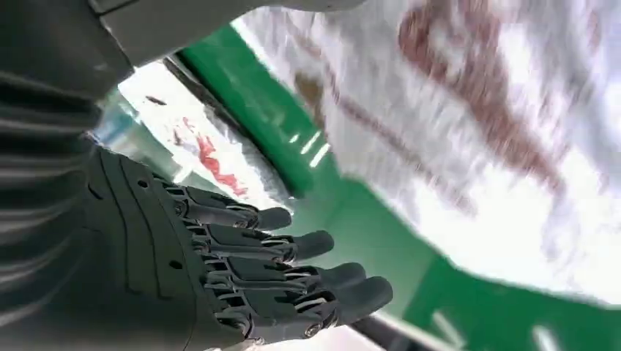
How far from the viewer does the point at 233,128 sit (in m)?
0.27

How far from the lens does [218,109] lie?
0.870 ft

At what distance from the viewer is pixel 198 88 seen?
26.4 centimetres
